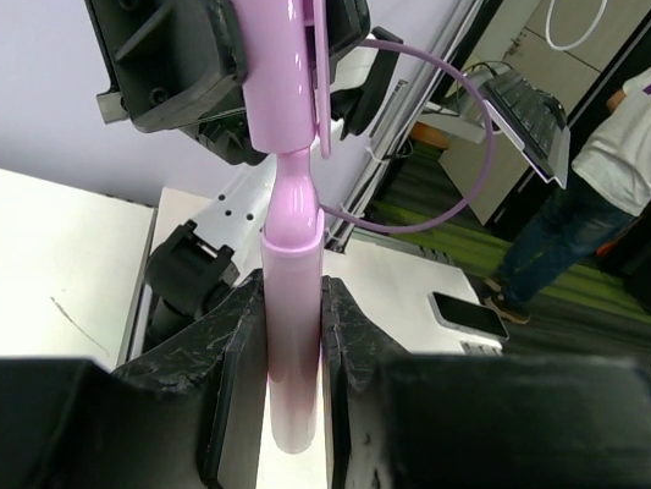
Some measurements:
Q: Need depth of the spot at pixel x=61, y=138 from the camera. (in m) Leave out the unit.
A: 0.677
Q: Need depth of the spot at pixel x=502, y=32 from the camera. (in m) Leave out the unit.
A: 3.411
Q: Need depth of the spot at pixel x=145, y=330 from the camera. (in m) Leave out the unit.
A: 0.544
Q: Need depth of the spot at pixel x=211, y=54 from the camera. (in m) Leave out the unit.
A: 0.093
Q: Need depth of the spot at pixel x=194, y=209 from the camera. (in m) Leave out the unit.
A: 0.749
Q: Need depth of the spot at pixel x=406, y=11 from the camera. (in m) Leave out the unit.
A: 0.632
